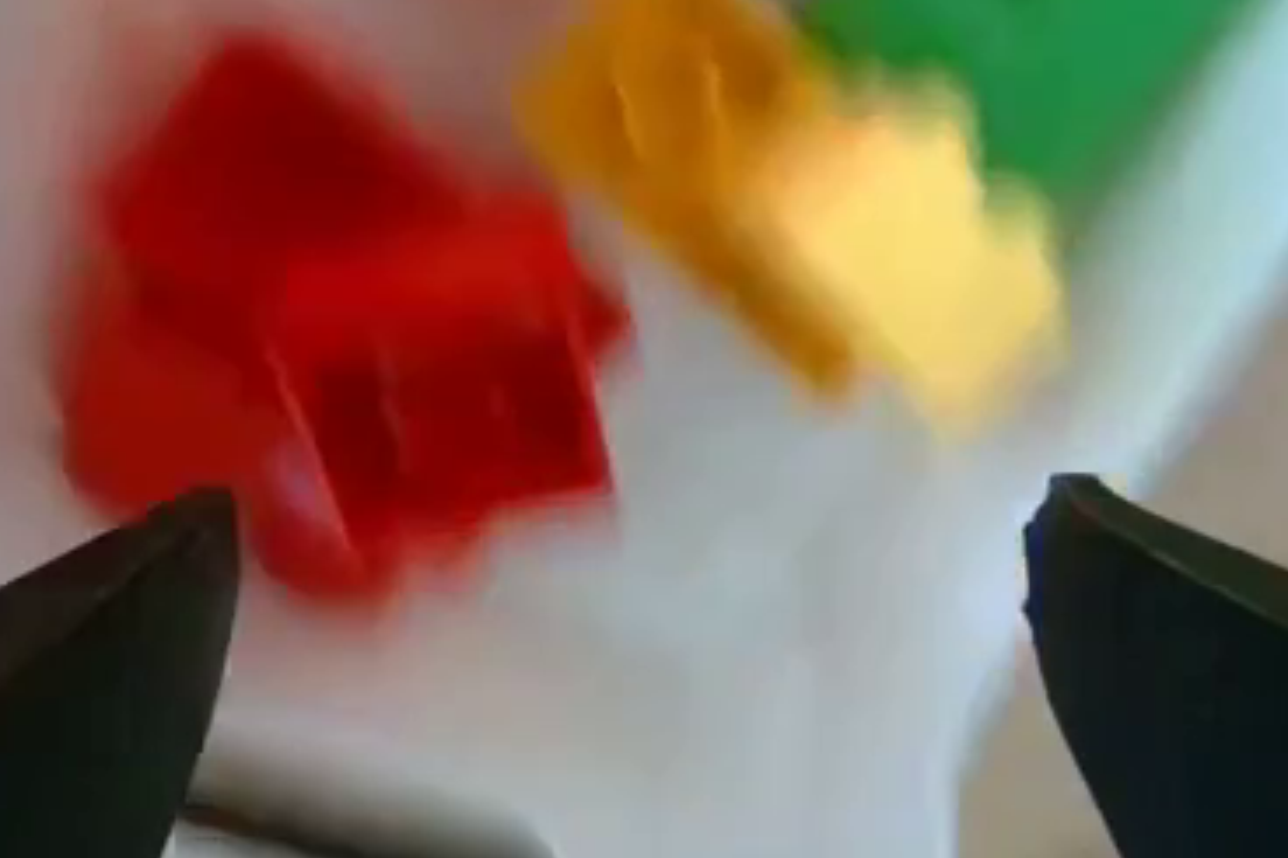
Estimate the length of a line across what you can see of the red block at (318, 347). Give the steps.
True span ≈ 7.0 cm
Endpoints: (100, 218), (573, 498)
Span in the image = sqrt((573 - 100)^2 + (498 - 218)^2) = 550 px
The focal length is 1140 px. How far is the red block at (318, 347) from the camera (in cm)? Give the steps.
Distance from the camera = focal length * true span / span in the image = 1140 * 7.0 / 550 = 14.5 cm
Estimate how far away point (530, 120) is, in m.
0.149
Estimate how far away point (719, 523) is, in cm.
19.6
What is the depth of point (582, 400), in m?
0.147
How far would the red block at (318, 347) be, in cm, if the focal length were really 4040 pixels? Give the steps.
Distance from the camera = focal length * true span / span in the image = 4040 * 7.0 / 550 = 51.4 cm
